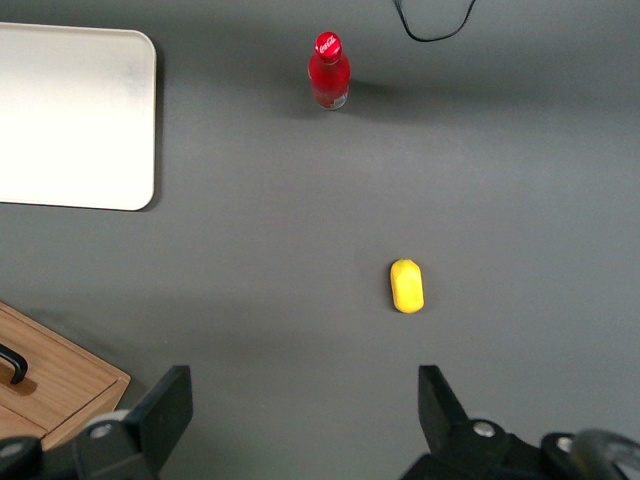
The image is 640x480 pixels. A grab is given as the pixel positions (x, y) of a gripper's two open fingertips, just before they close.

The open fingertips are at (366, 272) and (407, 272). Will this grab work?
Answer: No

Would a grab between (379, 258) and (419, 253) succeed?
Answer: No

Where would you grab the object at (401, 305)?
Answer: [[384, 286], [424, 282]]

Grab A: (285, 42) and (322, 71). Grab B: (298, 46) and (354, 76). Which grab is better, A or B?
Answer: B

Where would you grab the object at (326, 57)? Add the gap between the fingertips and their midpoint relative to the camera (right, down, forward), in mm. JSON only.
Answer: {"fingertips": [[305, 64], [352, 61]], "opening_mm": 52, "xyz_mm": [5, -196, 423]}

